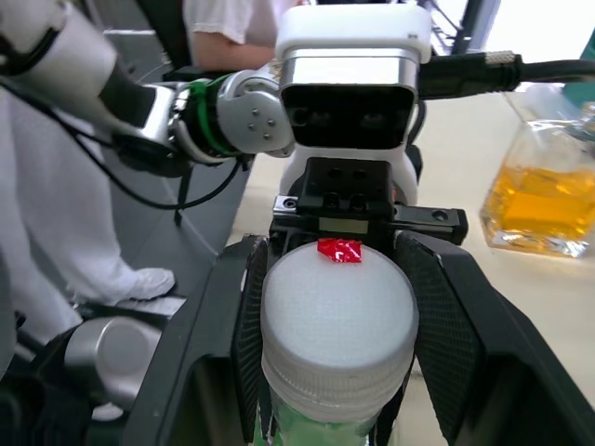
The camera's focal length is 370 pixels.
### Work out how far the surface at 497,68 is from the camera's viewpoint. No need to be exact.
about 5 inches

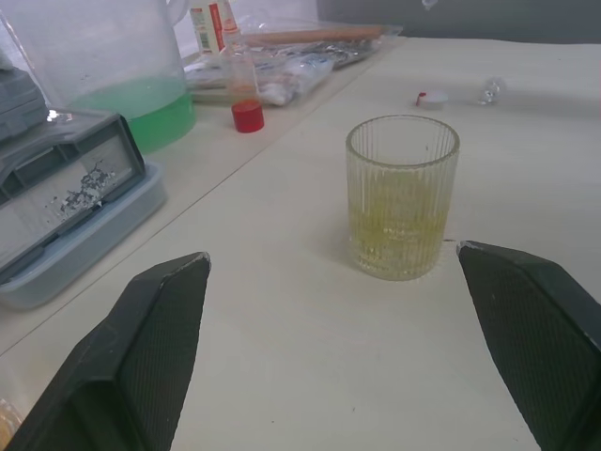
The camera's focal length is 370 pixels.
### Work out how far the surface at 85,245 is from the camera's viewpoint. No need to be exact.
about 11 inches

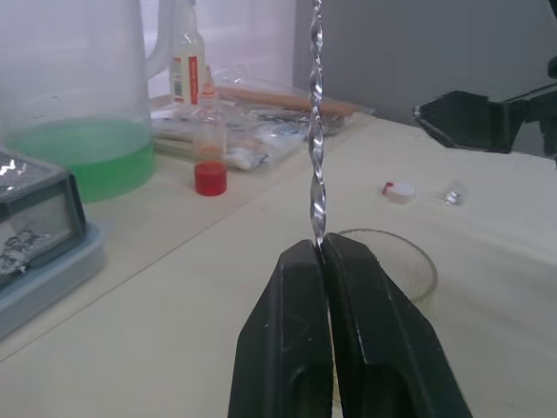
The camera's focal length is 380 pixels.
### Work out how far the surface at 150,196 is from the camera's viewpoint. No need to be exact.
about 17 inches

